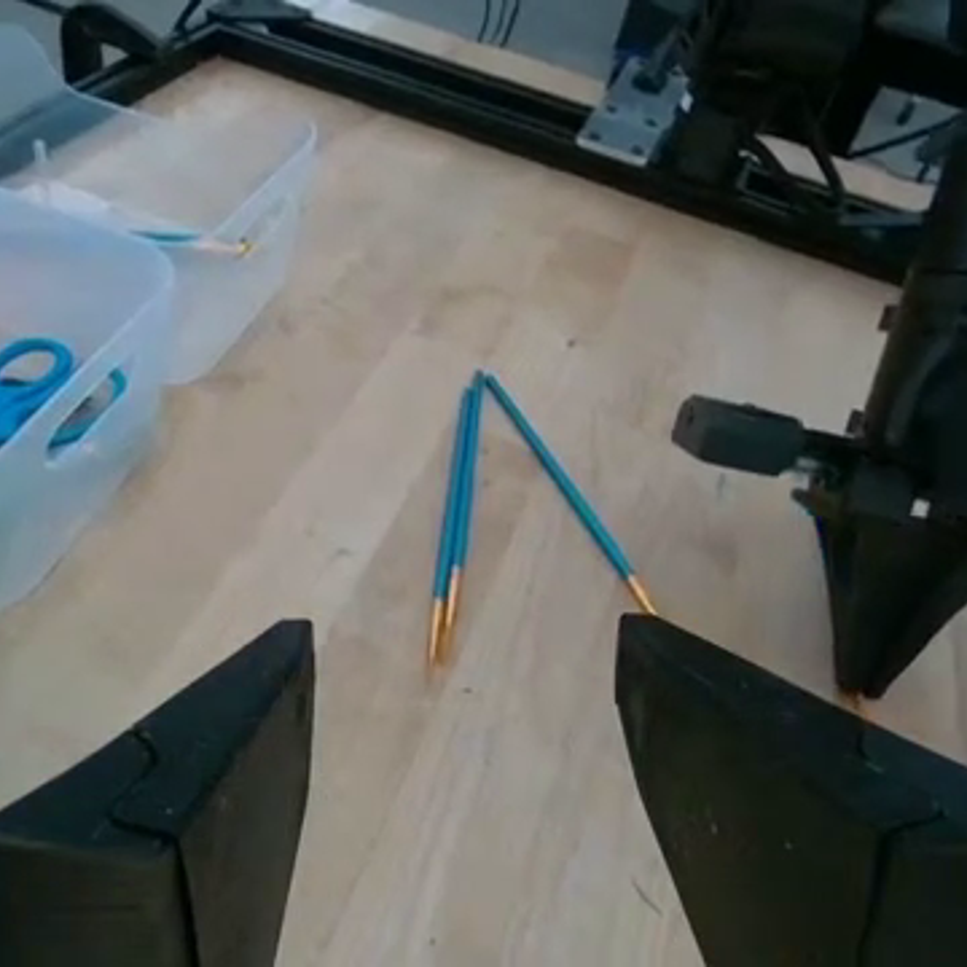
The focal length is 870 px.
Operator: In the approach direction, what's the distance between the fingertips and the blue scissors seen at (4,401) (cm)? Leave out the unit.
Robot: 25.3
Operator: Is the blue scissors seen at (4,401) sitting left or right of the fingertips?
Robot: left
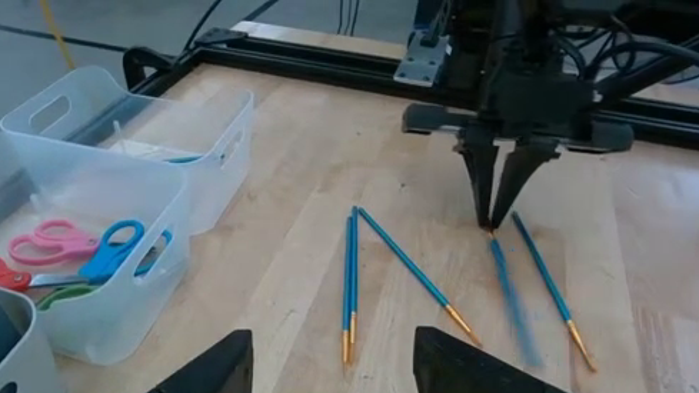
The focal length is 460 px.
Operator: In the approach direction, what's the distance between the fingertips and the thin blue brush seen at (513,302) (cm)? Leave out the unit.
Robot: 23.5
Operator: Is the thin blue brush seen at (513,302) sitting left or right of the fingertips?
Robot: right
